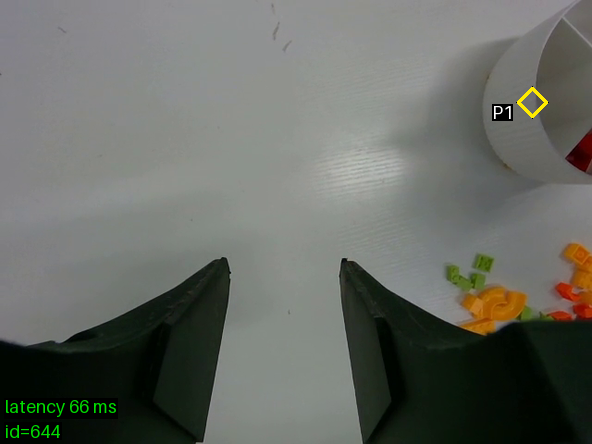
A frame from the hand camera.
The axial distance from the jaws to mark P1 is 16 centimetres.
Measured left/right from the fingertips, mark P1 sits 18 centimetres to the right.
